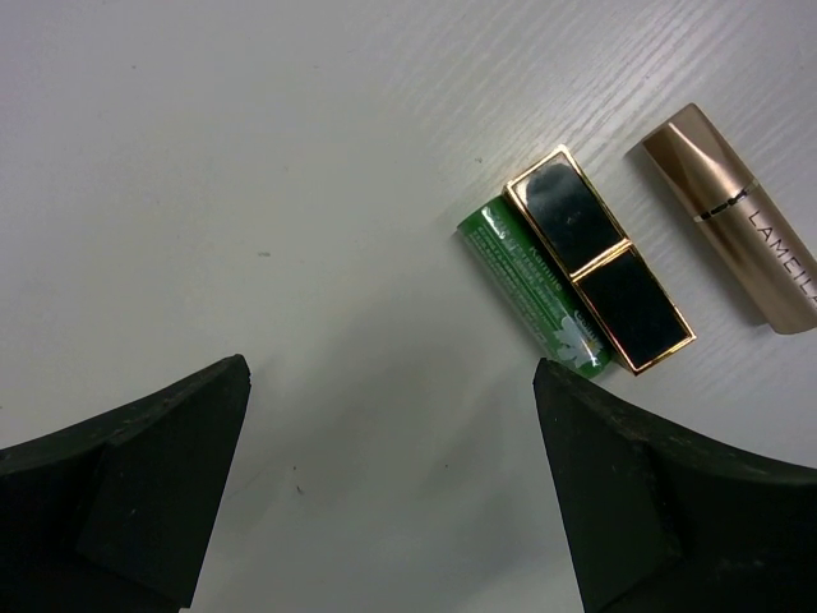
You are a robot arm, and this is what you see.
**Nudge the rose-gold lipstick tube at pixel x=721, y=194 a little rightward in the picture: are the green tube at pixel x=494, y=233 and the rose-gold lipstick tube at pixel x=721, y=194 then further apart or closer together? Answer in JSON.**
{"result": "further apart"}

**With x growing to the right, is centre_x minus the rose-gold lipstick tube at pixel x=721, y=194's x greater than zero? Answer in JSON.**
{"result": "no"}

